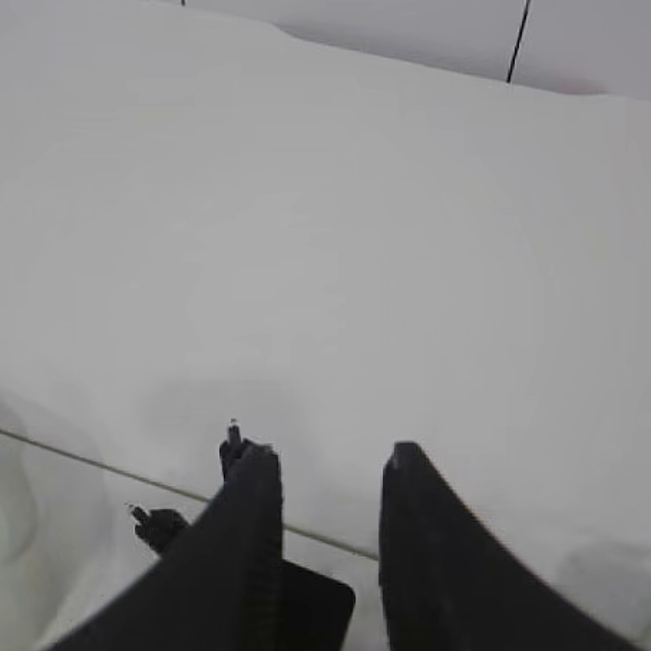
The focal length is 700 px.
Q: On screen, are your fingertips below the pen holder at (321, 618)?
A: No.
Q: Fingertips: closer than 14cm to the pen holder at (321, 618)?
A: No.
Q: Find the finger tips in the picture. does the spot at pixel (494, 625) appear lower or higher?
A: Lower.
